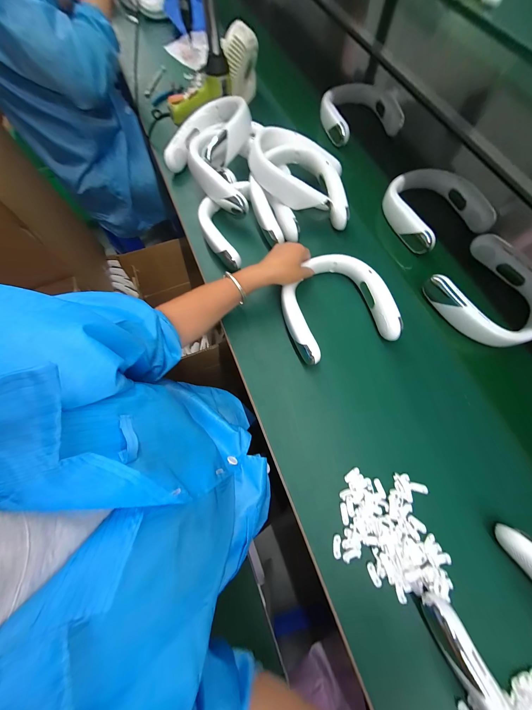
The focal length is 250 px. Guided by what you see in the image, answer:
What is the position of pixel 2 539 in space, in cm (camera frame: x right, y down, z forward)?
(-14.9, 10.4, 13.9)

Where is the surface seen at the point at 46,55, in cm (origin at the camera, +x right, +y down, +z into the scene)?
(-50.6, -69.2, 56.8)

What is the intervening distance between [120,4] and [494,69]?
65.88 inches

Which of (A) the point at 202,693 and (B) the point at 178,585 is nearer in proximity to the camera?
(B) the point at 178,585

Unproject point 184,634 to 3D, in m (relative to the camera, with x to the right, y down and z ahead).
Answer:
(-0.069, 0.238, 0.209)

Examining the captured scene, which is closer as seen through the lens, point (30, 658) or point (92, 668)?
point (30, 658)

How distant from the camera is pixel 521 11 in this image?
95.6 centimetres

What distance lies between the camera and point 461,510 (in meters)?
0.37

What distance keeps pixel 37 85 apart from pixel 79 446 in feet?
3.23

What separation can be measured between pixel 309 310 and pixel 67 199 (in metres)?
1.14

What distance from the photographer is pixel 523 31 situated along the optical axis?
97.8 cm

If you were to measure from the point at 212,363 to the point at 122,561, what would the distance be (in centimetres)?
69.1

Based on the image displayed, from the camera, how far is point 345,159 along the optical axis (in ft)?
2.22

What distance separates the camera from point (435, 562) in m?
0.36

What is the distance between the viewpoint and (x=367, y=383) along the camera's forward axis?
1.631ft

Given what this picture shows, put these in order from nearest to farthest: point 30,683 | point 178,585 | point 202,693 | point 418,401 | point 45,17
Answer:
point 30,683
point 178,585
point 202,693
point 418,401
point 45,17

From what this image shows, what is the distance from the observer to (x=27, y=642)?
13.3cm

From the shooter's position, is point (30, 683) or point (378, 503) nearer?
point (30, 683)

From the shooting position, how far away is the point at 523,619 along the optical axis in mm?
334

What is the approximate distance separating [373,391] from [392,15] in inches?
73.64

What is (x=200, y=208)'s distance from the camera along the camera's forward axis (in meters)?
0.53

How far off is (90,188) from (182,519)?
44.69 inches

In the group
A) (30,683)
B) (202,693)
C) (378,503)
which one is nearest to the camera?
(30,683)
